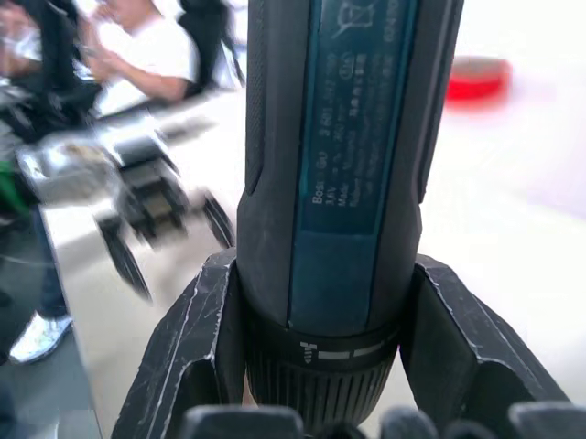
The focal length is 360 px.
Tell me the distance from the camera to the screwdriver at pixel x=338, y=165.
58mm
